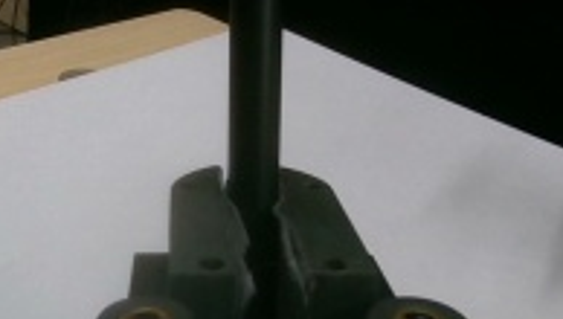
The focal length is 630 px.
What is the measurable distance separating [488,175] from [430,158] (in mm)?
47

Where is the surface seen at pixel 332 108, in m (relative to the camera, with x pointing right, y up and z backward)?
(0.041, 0.043, -0.554)

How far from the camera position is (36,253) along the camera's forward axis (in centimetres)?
30.0

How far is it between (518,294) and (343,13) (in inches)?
37.18

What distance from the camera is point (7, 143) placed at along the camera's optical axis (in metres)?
0.37

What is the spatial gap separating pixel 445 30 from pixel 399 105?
2.034ft

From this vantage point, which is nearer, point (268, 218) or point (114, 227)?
point (268, 218)

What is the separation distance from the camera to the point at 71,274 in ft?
0.97

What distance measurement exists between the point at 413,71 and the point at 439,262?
2.820 feet

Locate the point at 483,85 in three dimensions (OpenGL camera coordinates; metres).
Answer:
(0.341, 0.127, -1.156)

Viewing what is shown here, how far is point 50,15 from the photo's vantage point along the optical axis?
1472 mm

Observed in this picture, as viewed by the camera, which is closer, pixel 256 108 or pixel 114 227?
pixel 256 108

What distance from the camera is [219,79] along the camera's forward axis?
0.54 meters

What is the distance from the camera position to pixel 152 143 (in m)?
0.42

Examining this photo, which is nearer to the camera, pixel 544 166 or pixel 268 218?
pixel 268 218

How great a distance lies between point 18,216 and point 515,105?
0.98m

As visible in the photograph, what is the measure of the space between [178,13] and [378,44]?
1.978ft

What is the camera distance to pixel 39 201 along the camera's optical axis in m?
0.34

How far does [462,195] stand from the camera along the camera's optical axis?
48.4cm

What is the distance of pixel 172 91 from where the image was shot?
0.50 meters

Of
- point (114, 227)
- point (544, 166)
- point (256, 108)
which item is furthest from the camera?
point (544, 166)

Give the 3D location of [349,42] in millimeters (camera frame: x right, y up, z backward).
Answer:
(127, 230, -1284)

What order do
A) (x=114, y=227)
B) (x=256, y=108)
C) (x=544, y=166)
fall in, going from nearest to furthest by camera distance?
(x=256, y=108) < (x=114, y=227) < (x=544, y=166)
